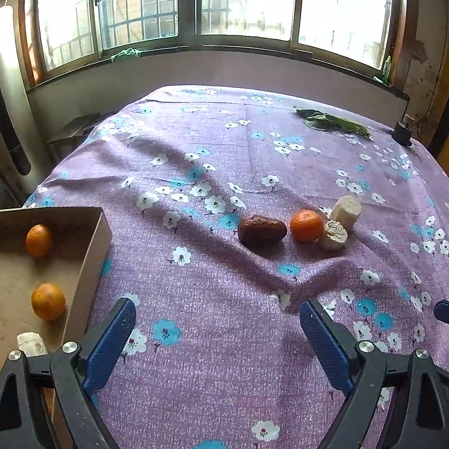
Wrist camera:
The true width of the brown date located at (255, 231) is 3 cm.
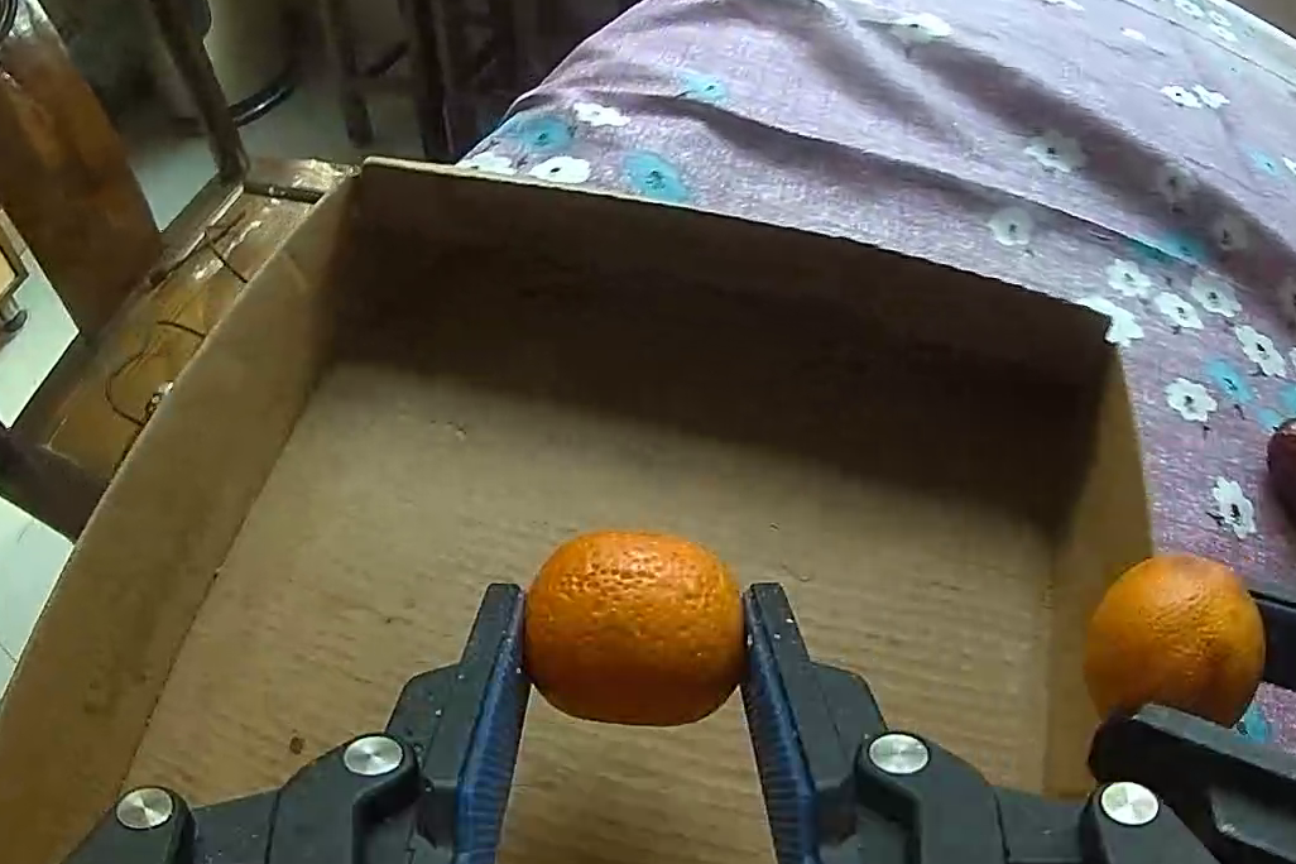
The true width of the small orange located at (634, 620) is 3 cm.
